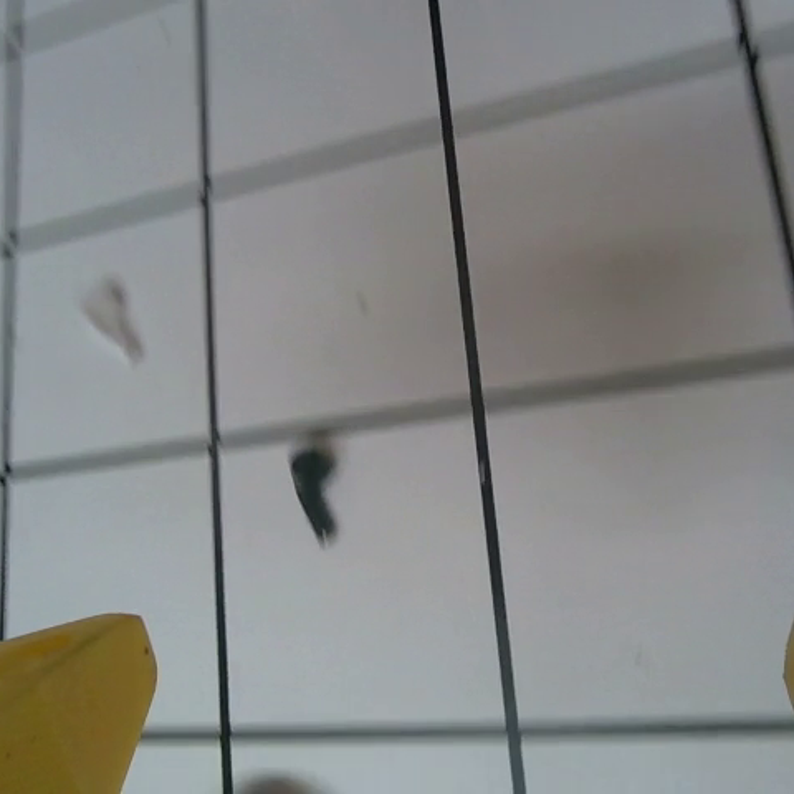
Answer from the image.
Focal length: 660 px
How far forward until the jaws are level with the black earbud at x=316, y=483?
The black earbud at x=316, y=483: 120 mm.

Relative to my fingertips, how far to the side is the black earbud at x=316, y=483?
About 49 mm left.

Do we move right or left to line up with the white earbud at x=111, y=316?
Confirmed: left.

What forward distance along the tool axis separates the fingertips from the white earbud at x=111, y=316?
That'd be 180 mm.

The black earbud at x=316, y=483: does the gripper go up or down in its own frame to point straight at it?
Move down.

